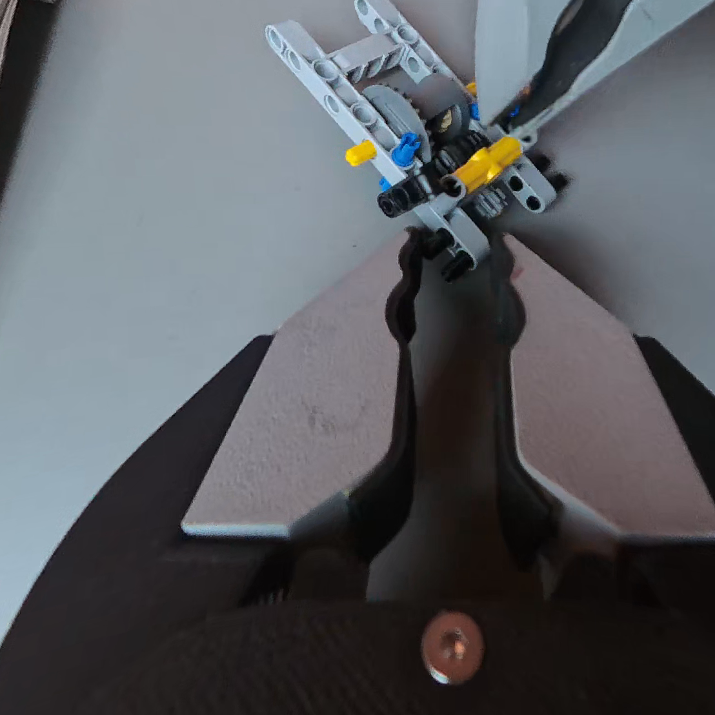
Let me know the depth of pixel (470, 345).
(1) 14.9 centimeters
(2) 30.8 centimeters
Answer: 1
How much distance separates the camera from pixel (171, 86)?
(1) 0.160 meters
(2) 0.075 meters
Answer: 1
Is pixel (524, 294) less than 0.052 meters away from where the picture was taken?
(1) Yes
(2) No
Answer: 2
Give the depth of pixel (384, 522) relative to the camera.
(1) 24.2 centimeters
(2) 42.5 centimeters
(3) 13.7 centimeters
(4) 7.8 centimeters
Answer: 4
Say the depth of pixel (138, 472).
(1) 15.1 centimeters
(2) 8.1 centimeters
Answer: 2
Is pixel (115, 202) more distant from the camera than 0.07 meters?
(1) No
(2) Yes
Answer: 2
